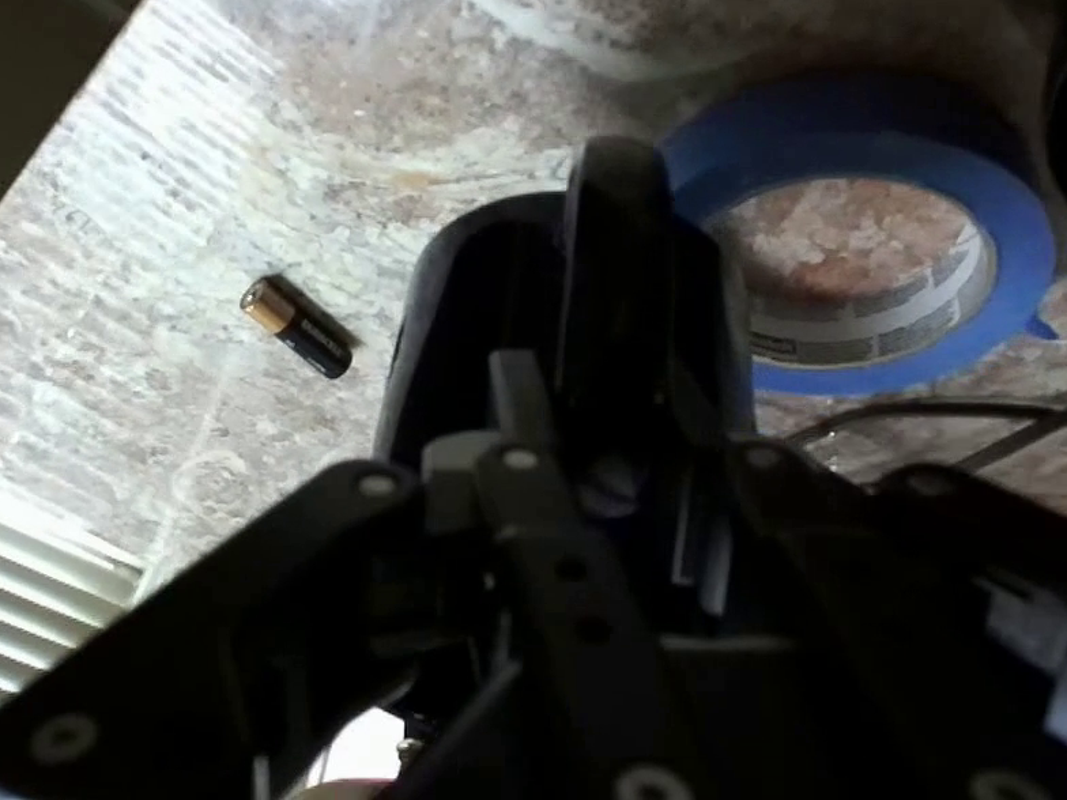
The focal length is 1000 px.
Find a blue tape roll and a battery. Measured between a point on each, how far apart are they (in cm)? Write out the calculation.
Blue tape roll: at (1020, 236), depth ≈ 25.0 cm
Battery: at (298, 329), depth ≈ 37.1 cm
Difference across the image ≈ 19.4 cm
Depth difference = 37.1 - 25.0 = 12.1 cm
Total distance = √(difference across the image² + depth difference²) = √(19.4² + 12.1²) = 22.9 cm
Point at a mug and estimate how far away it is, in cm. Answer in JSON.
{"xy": [433, 346], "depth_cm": 21.3}
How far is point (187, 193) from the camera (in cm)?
34.3
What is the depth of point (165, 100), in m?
0.311
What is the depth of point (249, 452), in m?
0.476
